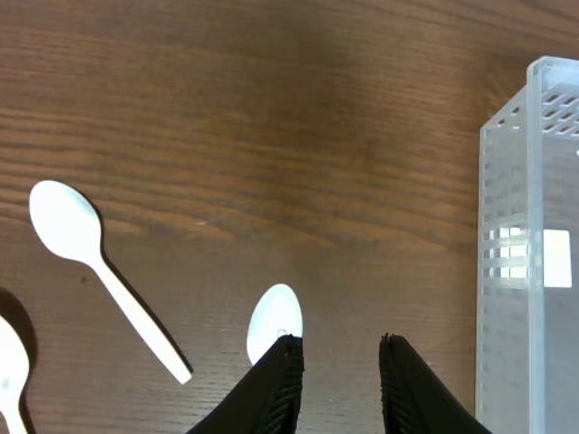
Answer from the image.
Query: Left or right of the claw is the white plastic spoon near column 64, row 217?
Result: left
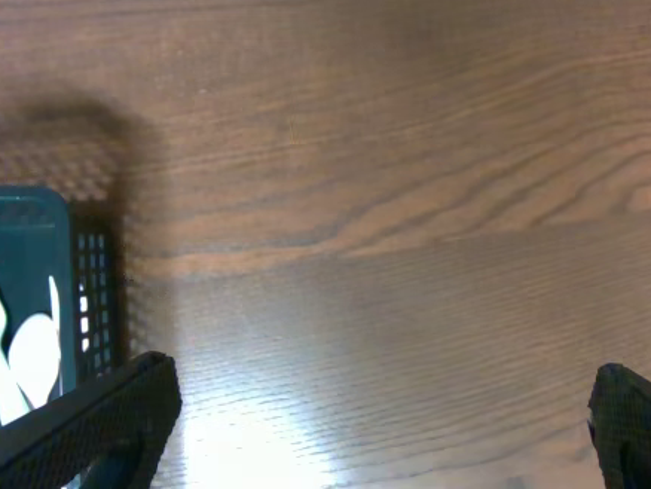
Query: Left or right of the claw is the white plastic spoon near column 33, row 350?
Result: left
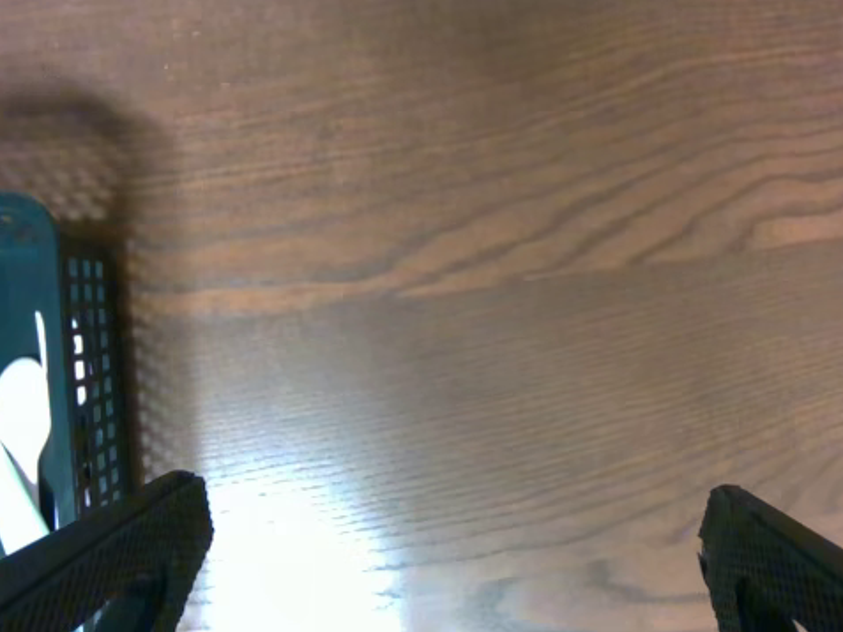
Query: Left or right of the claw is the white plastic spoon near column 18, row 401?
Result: left
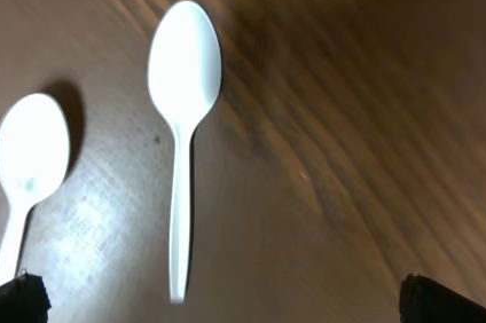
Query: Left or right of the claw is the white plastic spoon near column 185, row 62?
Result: left
